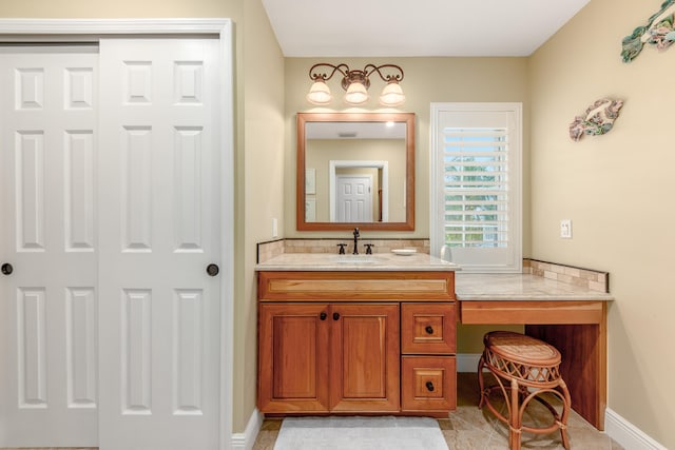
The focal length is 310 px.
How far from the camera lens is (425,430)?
177 centimetres

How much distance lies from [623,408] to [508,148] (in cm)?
178

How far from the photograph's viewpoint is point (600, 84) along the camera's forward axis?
1.79m

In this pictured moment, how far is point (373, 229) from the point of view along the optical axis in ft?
8.16

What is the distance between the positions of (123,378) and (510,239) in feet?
8.80

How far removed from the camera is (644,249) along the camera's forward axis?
154cm

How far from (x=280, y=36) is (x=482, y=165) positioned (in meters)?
1.78

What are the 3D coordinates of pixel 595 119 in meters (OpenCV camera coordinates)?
(1.48, -0.61, 1.80)

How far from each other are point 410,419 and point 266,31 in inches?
99.4

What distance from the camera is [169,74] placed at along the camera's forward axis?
1.57 m

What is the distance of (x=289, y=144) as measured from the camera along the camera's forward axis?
2477mm

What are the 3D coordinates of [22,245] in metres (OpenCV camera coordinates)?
(-1.62, 0.10, 1.62)

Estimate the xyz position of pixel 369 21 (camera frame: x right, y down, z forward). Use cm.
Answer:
(21, -133, 205)

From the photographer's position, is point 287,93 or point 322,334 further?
point 287,93

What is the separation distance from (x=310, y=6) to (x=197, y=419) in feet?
7.88

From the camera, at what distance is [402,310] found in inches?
69.9

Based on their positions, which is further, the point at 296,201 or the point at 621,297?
the point at 296,201

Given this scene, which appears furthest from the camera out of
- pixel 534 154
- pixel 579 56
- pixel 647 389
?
pixel 534 154

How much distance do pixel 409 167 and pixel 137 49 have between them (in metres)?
1.85

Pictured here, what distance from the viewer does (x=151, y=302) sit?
159cm

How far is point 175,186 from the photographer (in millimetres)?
1584

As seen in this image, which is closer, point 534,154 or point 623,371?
point 623,371

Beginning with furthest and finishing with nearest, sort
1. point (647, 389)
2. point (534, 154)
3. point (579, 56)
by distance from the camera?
point (534, 154) > point (579, 56) > point (647, 389)
